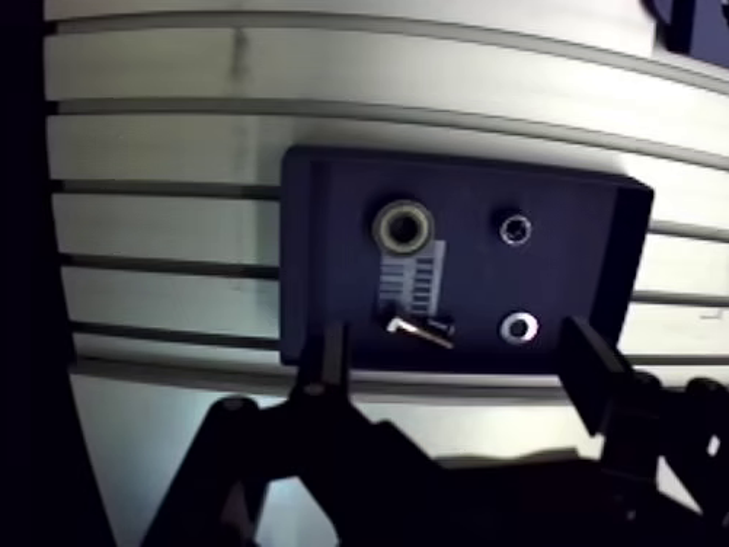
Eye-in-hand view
The range from the camera to the screw at (418,330) is 33cm.
The real-world distance between the point at (98,264) and the screw at (418,330) is approximately 21cm.
The actual distance between the small nut at (515,227) and the bearing at (402,227) is close to 7cm.
